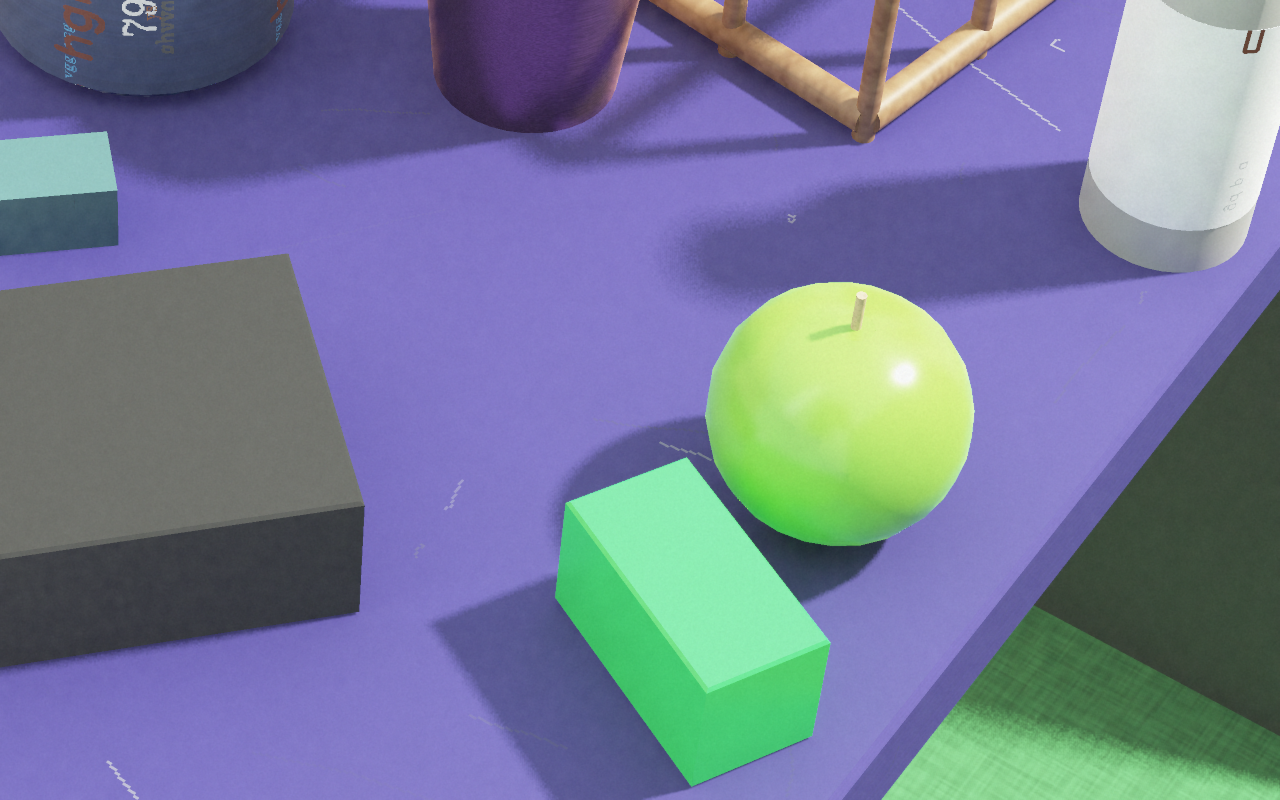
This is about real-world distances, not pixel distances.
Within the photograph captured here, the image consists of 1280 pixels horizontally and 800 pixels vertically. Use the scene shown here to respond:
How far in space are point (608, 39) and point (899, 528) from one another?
16.9 centimetres

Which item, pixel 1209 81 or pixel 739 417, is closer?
pixel 739 417

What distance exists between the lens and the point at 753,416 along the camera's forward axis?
81.9cm

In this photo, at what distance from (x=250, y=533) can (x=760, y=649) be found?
0.378 ft

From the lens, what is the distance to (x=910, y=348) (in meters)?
0.820

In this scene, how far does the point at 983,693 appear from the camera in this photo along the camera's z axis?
2028 mm

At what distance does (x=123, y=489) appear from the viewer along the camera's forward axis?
793 mm

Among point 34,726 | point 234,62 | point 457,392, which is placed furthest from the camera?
point 234,62

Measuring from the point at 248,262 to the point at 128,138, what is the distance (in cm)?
9.7

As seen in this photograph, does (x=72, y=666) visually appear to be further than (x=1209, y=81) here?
No

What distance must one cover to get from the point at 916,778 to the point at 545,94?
1104 millimetres

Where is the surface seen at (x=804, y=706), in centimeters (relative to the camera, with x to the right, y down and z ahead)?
(3.7, 6.8, 80.0)

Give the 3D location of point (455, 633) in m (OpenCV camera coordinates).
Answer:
(-0.042, 0.053, 0.823)

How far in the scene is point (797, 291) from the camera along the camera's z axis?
32.91 inches

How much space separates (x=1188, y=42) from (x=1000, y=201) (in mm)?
84

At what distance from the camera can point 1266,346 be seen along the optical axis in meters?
1.857

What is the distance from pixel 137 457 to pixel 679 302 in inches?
6.46

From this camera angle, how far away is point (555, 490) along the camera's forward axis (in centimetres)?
85.6

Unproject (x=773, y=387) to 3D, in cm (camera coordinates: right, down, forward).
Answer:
(3.0, -0.3, 81.6)

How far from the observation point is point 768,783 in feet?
2.627

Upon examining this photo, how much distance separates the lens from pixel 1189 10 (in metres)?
0.869

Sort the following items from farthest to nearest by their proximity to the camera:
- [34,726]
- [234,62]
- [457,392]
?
[234,62]
[457,392]
[34,726]
